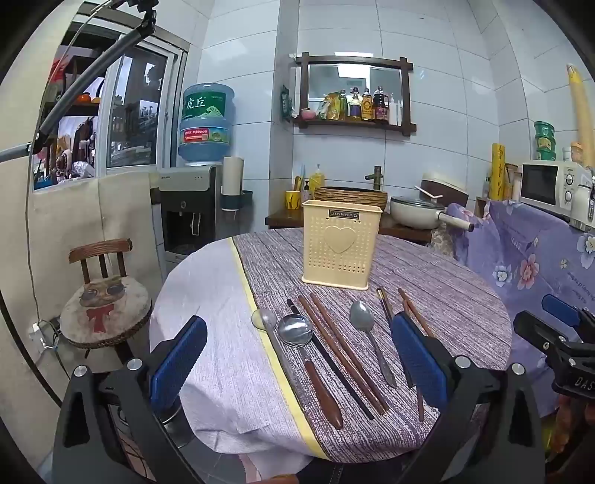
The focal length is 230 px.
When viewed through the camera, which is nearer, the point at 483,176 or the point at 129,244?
the point at 129,244

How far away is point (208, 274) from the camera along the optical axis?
1.500 ft

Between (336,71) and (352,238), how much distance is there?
139.6cm

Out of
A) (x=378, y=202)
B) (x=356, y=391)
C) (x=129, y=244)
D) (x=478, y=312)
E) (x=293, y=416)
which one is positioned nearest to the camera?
(x=293, y=416)

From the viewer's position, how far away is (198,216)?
3.082 ft

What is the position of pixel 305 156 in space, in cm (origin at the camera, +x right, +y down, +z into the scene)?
(4.9, -60.3, 138.9)

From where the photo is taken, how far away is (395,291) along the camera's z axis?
16.49 inches

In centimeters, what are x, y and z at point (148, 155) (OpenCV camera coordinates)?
(-74.8, -47.5, 89.1)

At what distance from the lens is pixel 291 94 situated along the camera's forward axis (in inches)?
46.96

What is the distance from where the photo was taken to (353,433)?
0.506 ft

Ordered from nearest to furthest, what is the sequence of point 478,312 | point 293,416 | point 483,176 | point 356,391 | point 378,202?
1. point 293,416
2. point 356,391
3. point 478,312
4. point 378,202
5. point 483,176

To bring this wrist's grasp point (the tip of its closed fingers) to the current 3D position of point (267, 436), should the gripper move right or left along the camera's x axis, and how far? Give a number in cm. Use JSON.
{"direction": "left", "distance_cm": 2.8}

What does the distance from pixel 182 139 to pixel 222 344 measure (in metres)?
0.974

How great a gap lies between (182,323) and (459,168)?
1633mm

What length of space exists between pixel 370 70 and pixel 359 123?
17.85 inches

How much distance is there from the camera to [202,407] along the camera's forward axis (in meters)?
0.175

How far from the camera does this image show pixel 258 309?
353 mm

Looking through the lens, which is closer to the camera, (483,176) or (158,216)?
(158,216)

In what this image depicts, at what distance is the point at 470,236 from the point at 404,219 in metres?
0.329

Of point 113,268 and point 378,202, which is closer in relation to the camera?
point 113,268

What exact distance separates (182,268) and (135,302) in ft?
0.674

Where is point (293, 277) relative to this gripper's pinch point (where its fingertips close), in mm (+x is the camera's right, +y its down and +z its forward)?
(-9, 22, 337)

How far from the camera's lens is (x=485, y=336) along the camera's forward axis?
0.259 metres

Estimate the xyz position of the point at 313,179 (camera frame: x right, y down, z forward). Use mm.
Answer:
(94, -433, 1350)

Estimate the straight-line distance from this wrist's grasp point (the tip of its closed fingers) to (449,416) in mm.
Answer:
100

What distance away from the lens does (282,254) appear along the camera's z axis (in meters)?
0.591

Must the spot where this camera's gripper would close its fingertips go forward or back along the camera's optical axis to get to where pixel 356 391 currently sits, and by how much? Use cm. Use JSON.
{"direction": "forward", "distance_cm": 7.4}
